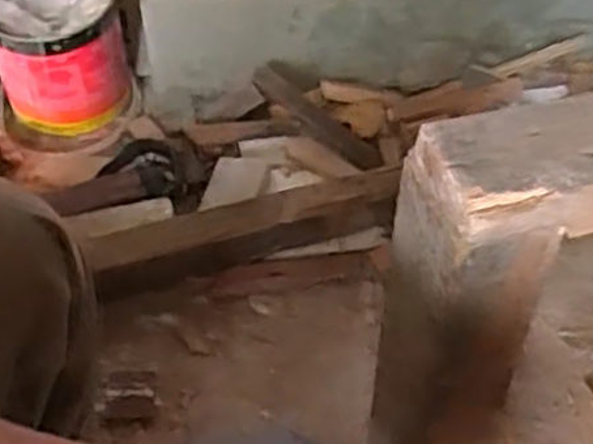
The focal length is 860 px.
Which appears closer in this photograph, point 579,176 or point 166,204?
point 579,176

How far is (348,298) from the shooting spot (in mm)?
923

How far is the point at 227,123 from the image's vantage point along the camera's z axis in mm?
1048

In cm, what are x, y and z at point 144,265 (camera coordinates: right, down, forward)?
(-15.3, 4.4, 88.5)

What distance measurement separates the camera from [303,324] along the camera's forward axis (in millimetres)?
912

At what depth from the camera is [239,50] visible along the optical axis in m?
1.101

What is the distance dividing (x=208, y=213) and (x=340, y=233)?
0.476ft

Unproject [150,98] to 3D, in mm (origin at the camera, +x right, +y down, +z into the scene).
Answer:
(-182, -155, 1096)

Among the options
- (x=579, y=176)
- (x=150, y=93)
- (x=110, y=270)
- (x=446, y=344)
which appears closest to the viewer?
(x=579, y=176)

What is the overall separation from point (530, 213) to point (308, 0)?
83.5cm

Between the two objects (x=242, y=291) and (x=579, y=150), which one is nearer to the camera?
(x=579, y=150)

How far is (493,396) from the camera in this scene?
40.0 cm

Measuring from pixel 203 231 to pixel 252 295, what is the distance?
84 millimetres

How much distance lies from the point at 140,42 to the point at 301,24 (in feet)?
0.660

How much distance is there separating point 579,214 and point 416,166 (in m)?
0.064

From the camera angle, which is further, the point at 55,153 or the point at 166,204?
the point at 55,153

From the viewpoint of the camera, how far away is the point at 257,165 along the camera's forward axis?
1.028 metres

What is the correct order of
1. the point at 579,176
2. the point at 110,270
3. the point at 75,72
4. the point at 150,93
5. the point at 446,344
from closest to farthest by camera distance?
the point at 579,176 → the point at 446,344 → the point at 110,270 → the point at 75,72 → the point at 150,93

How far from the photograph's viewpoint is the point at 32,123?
108.7cm

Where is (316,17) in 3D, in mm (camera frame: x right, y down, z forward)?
(26, -261, 1096)

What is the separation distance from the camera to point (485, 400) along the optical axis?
15.79 inches

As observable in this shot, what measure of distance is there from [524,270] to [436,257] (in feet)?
0.113

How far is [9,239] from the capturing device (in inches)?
15.41
